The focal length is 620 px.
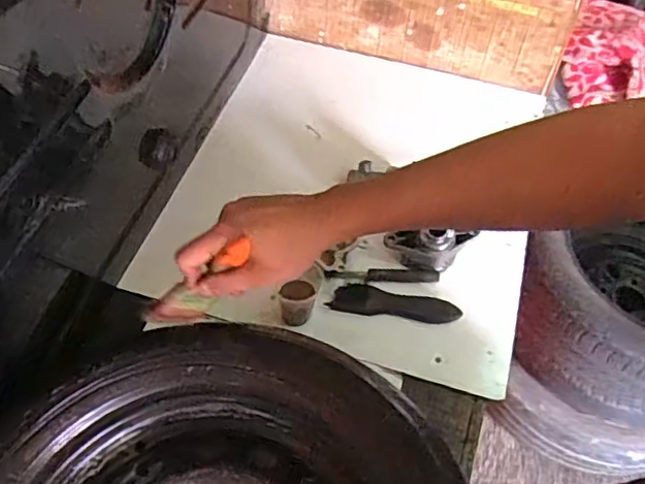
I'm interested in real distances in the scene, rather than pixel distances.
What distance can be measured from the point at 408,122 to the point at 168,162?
1.462 feet

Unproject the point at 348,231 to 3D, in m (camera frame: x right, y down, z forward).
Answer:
(0.022, -0.009, 0.524)

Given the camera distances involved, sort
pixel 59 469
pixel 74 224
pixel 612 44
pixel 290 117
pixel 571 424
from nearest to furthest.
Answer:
pixel 59 469 → pixel 74 224 → pixel 290 117 → pixel 571 424 → pixel 612 44

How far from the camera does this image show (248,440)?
662 mm

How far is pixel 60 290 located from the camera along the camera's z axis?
83.8 centimetres

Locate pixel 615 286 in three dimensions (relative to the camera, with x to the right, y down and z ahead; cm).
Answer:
(65.3, 9.9, 138.8)

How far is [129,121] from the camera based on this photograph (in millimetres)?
854

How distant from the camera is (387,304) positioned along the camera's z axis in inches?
35.09

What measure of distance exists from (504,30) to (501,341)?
0.559 meters

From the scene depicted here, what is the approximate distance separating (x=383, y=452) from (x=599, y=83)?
1.556 meters

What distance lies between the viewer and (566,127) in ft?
1.496

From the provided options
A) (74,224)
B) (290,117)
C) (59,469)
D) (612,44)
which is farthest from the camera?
(612,44)

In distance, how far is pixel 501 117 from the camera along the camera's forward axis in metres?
1.133

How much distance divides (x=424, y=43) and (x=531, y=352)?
642 mm

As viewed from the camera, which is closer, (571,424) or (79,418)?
(79,418)

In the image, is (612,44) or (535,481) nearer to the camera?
(535,481)

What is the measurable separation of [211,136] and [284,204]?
58.2cm

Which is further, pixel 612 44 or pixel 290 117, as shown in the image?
pixel 612 44

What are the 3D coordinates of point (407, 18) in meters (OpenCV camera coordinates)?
(0.154, -0.409, 1.125)

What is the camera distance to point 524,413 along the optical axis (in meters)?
1.349

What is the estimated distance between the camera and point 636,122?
16.87 inches

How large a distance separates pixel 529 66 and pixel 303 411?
2.590 feet

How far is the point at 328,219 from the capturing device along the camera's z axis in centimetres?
52.9
